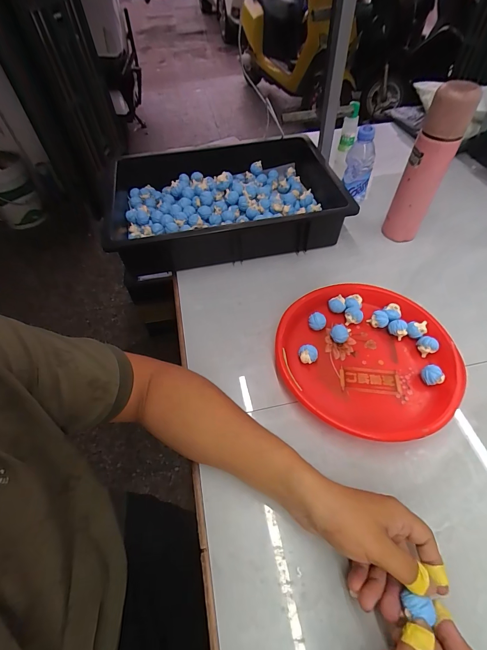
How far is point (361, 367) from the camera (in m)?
0.450
